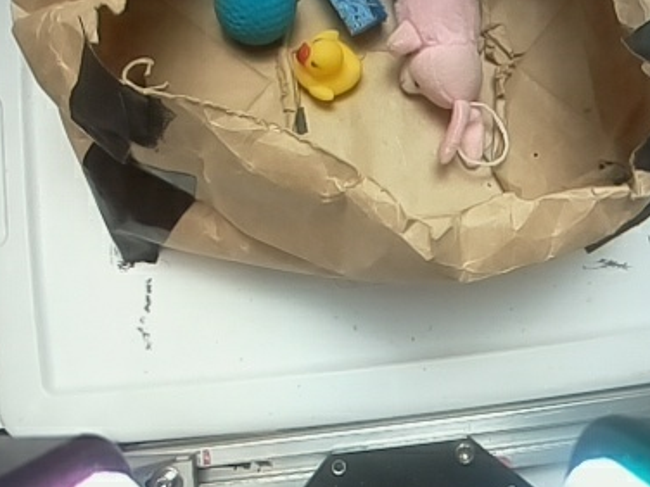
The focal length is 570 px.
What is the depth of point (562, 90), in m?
0.298
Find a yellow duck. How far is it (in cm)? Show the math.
Location: (324, 63)
Opposite edges: (309, 41), (343, 92)
Apparent size = √((343 − 309)² + (92 − 41)²) = 61 px
Real size ≈ 3.0 cm
Distance from the camera = focal length × real size / apparent size = 570 × 3.0 / 61 = 28.0 cm
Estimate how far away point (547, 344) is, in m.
0.289
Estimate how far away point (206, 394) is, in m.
0.293
